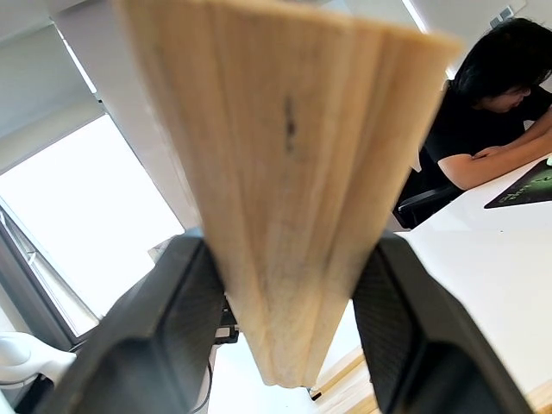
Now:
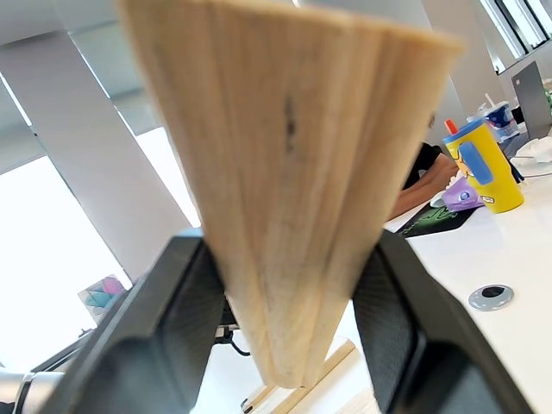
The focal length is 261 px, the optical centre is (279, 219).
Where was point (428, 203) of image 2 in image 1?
[543, 161]
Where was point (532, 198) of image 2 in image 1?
out of view
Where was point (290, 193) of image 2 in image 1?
moved
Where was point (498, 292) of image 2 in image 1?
out of view
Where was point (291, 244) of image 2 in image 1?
moved
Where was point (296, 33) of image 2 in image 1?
on the gripper
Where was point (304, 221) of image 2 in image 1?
moved
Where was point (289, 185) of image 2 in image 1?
moved
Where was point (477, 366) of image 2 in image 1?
on the gripper
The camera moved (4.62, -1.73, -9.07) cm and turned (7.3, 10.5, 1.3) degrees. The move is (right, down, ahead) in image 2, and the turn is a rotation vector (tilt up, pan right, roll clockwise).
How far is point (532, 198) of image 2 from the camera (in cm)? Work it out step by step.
In image 1: out of view, so can't triangulate
Estimated depth ≈ 56.1 cm
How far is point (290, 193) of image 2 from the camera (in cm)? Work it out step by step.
In image 1: it moved, so can't triangulate
Estimated depth ≈ 6.0 cm
